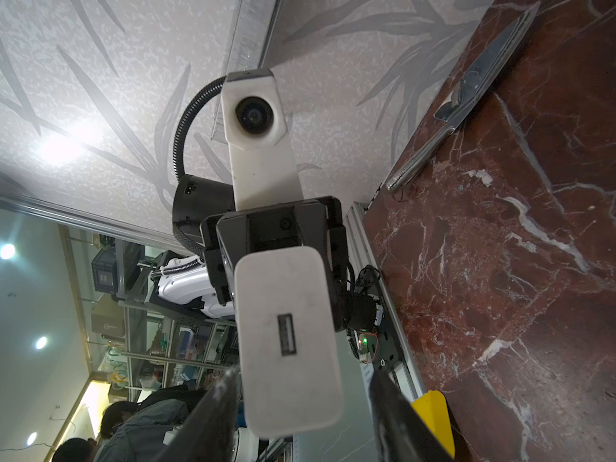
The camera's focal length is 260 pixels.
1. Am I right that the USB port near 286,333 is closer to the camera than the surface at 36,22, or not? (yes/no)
Yes
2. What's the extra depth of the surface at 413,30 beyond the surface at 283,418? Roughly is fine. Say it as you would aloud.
Seventeen inches
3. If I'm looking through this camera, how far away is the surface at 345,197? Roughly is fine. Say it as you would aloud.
Twenty-nine inches
